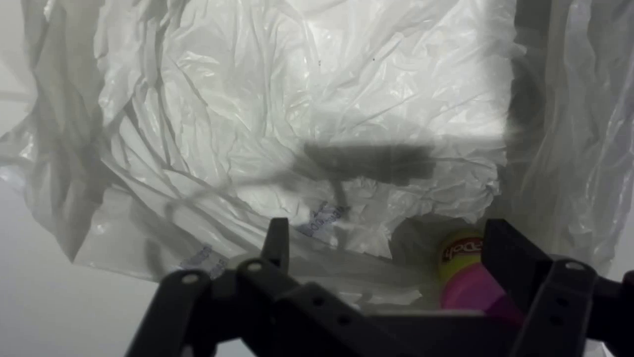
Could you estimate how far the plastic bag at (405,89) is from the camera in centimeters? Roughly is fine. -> 21 cm
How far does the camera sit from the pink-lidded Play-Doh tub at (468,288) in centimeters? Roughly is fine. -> 19 cm
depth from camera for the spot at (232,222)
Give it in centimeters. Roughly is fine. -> 24 cm
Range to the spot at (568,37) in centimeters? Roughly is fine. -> 19 cm
